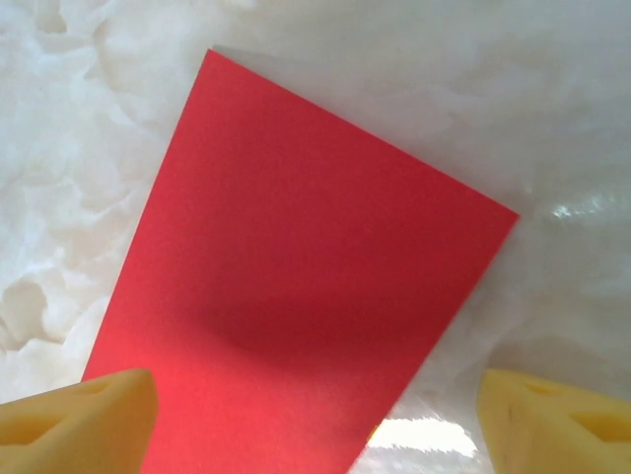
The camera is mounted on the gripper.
Out of point (161,25) and point (505,333), which is closer in? -> point (505,333)
Out of point (563,29) and the paper at (296,276), which is closer in? -> point (563,29)
Out of point (145,256) and point (84,383), which is closer in? -> point (84,383)
point (412,438) further than 65 millimetres from cam
Reply YES or NO. -> YES
What distance separates point (159,189) from the camera? -> 120 millimetres
Not the pixel distance, the real one: how far is point (84,383) from point (563,29)? -> 126 millimetres
Find the real distance, not the image one, between the paper at (296,276) and point (145,256). -> 53 millimetres
